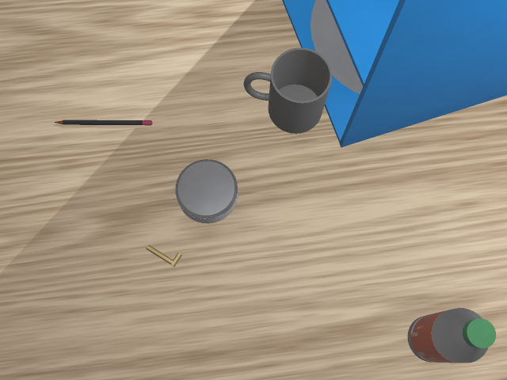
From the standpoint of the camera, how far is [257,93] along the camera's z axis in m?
0.82

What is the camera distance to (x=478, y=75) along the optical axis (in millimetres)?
730

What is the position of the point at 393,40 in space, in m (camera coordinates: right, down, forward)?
(0.135, -0.145, 0.553)

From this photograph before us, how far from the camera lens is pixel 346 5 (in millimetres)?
681

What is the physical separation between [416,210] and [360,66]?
0.814 ft

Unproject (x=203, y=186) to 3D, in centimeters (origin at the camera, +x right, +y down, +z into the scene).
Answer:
(-6.8, -0.5, 77.5)

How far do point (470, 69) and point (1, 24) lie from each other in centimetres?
68.8

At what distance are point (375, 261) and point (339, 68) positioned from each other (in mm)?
287

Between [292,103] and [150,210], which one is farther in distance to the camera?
[150,210]

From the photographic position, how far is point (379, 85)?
25.57 inches

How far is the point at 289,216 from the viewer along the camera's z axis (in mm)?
800

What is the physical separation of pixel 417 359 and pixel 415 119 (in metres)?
0.33

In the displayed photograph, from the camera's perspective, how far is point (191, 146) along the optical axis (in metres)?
0.83

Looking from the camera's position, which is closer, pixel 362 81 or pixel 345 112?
pixel 362 81

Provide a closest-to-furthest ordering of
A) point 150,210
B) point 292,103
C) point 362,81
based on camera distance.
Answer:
point 362,81 → point 292,103 → point 150,210

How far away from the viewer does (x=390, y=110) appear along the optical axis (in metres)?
0.74

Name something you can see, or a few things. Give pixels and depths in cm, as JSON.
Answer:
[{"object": "bottle", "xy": [451, 336], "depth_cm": 61.9}, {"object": "pen", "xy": [104, 122], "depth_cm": 83.0}]

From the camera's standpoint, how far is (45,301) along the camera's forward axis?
765mm
